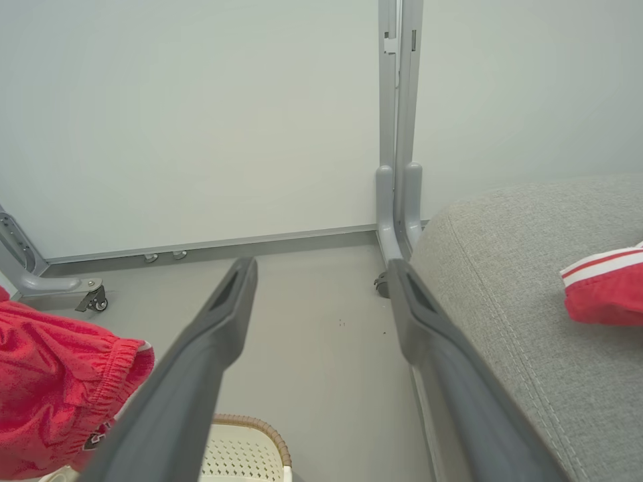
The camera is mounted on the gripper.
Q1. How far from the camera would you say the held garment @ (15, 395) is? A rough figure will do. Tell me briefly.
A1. From where the picture was taken, the held garment @ (15, 395) is about 19 centimetres away.

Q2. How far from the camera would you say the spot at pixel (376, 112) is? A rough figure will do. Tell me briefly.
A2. From where the picture was taken, the spot at pixel (376, 112) is about 70 centimetres away.

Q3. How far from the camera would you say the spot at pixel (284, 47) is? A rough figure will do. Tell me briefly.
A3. From where the picture was taken, the spot at pixel (284, 47) is about 62 centimetres away.

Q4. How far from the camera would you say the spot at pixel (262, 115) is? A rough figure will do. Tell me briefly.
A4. From where the picture was taken, the spot at pixel (262, 115) is about 69 centimetres away.

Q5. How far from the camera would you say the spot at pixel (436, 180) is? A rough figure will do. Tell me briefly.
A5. From where the picture was taken, the spot at pixel (436, 180) is about 79 centimetres away.

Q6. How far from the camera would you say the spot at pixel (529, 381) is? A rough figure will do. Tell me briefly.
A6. From where the picture was taken, the spot at pixel (529, 381) is about 24 centimetres away.

